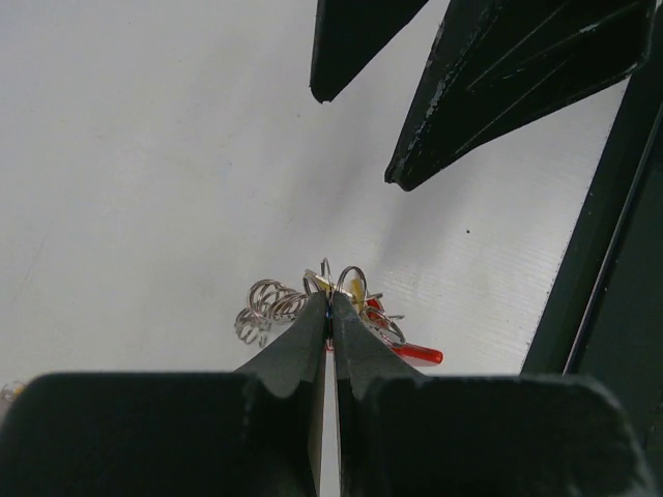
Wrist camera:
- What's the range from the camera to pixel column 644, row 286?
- about 0.323 meters
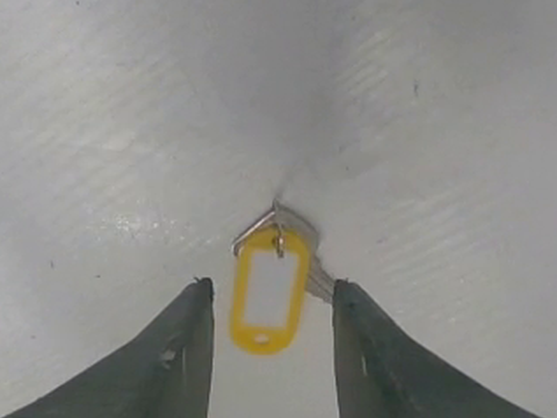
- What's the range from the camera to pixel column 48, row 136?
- about 0.192 meters
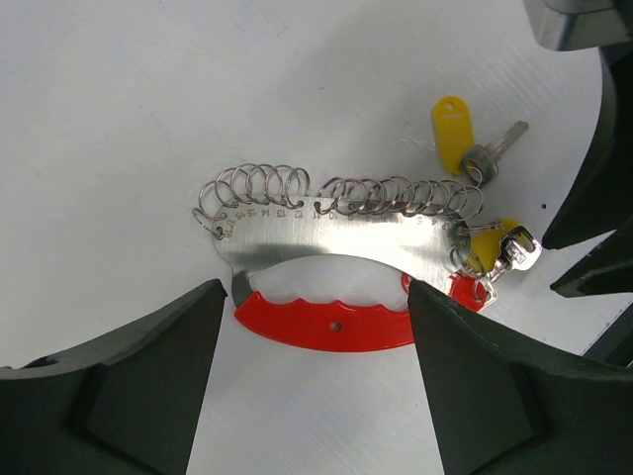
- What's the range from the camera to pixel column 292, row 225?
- about 0.228 meters
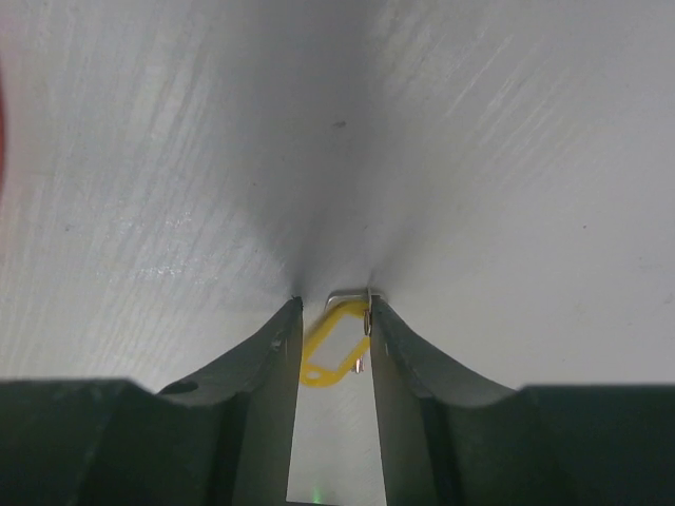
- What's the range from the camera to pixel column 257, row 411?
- about 0.066 meters
